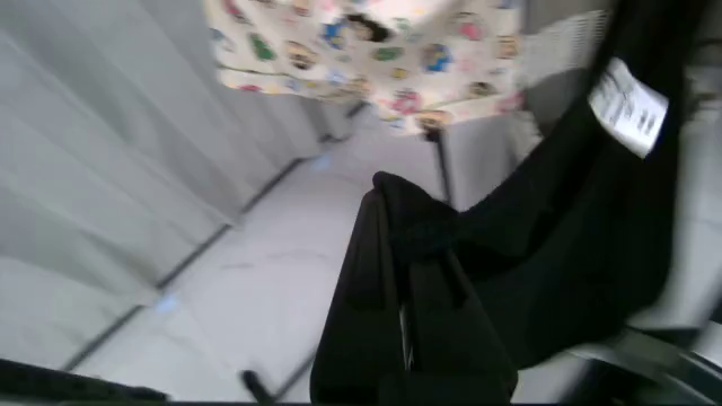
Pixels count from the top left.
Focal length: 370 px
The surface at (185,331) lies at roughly 1201 mm from the camera.
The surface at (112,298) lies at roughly 1194 mm from the camera.
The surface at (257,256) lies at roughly 1288 mm from the camera.
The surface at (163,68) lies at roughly 1039 mm from the camera.
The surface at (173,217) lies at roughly 1251 mm from the camera.
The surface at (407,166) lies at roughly 1336 mm from the camera.
